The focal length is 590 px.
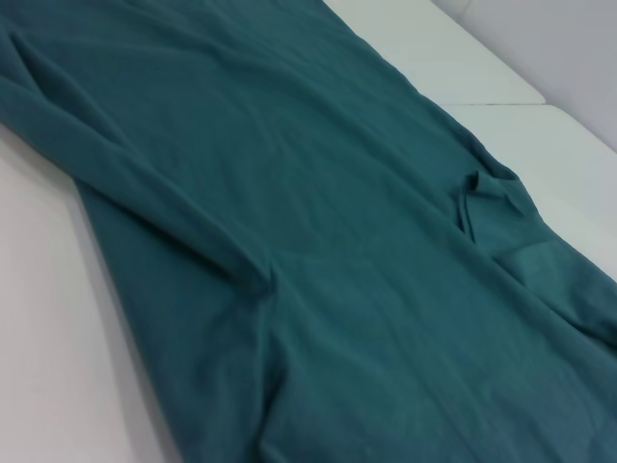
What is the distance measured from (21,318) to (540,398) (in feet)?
0.936

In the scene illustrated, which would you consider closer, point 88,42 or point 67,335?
point 67,335

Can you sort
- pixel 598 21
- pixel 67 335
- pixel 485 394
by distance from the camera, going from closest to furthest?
pixel 67 335
pixel 485 394
pixel 598 21

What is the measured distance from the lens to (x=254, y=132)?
429 mm

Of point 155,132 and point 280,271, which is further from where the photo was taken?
point 155,132

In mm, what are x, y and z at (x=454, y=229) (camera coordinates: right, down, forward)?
(117, -5, 453)

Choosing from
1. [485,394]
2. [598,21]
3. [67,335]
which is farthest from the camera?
[598,21]

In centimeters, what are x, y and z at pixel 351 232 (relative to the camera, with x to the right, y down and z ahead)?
(3.3, -0.2, 39.1)

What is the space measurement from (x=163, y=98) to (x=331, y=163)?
0.130 metres

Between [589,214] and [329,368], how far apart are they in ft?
1.413

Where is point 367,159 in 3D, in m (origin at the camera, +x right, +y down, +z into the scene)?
(0.053, -0.061, 0.474)

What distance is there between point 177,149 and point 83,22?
14.2 centimetres

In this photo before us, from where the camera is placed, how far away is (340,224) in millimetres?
393

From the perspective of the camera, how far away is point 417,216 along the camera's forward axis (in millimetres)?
444

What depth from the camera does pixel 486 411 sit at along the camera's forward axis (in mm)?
324

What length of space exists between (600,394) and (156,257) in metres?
0.293

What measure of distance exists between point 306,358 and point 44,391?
11.7cm

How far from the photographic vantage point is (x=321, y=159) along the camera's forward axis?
0.443 metres

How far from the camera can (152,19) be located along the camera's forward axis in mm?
482

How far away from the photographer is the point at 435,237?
433mm

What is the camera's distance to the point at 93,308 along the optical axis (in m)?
0.264

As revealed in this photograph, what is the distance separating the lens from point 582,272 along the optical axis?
0.478 metres

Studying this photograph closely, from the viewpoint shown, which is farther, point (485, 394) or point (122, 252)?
point (485, 394)
